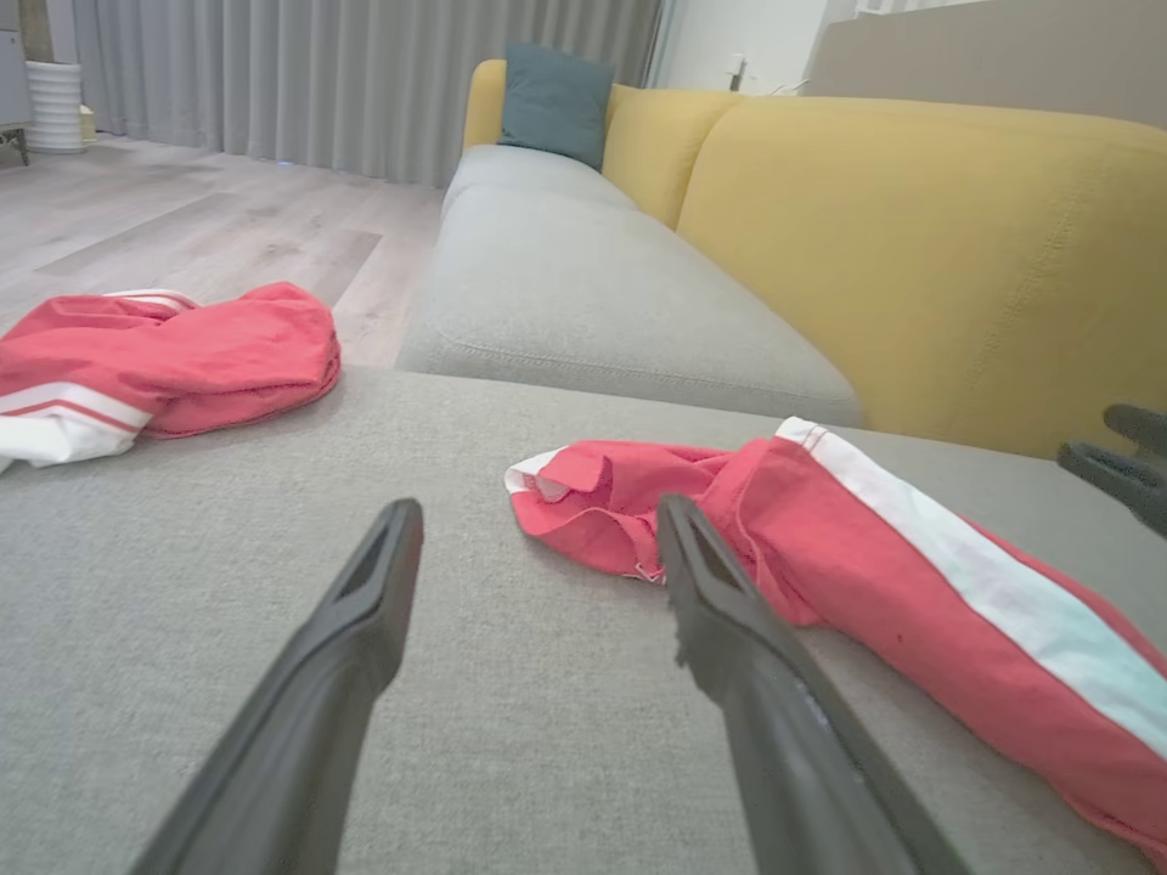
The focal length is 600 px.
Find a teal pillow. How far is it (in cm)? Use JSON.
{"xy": [554, 83], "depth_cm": 245.9}
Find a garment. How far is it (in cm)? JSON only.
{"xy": [117, 366], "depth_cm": 30.1}
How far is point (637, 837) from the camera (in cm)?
19.2
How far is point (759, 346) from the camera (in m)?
0.729
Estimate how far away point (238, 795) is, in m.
0.056
